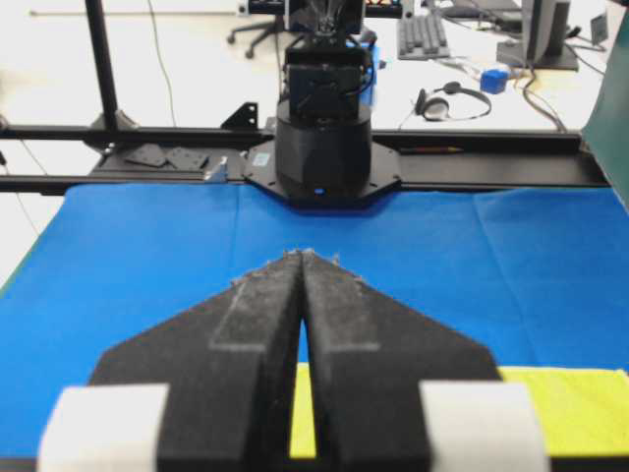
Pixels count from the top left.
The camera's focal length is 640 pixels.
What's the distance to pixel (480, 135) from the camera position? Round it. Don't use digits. Ninety-three centimetres.
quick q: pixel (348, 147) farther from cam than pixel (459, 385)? Yes.
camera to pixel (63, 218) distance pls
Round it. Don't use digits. Seventy-six centimetres.
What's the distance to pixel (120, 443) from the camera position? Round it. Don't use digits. Eight centimetres.
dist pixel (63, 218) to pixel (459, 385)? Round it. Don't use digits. Seventy-five centimetres.
